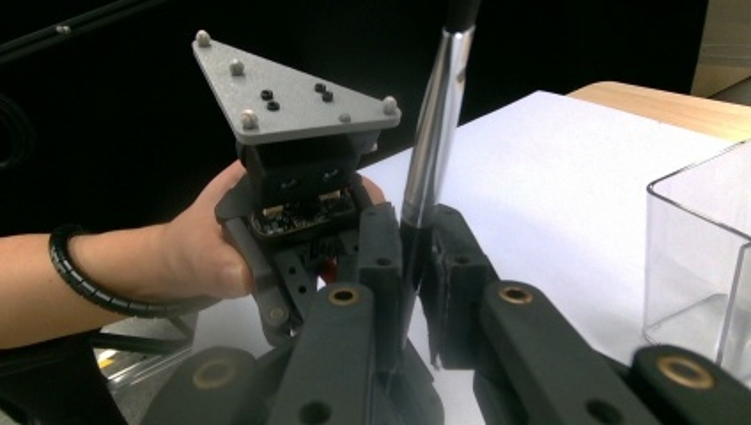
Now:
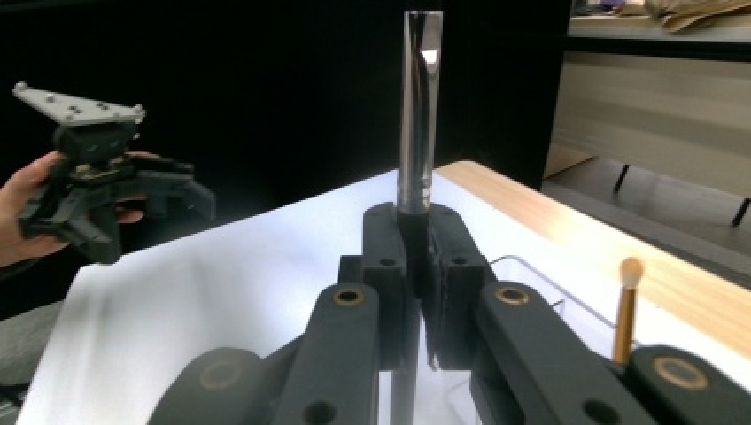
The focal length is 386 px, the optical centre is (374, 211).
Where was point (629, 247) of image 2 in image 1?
out of view
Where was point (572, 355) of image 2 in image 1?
on the gripper
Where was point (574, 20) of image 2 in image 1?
out of view
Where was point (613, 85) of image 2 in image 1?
out of view
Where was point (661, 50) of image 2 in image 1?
out of view
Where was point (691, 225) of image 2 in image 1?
out of view
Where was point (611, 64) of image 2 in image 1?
out of view
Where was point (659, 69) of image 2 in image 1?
out of view
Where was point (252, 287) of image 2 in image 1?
hidden
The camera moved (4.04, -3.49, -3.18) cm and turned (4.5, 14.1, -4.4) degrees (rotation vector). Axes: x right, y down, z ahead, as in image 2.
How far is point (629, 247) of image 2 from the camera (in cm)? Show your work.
Match in image 1: out of view, so can't triangulate
Depth ≈ 41.2 cm
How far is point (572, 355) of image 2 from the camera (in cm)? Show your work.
Match in image 1: it moves with the camera, so can't triangulate
Depth ≈ 5.3 cm
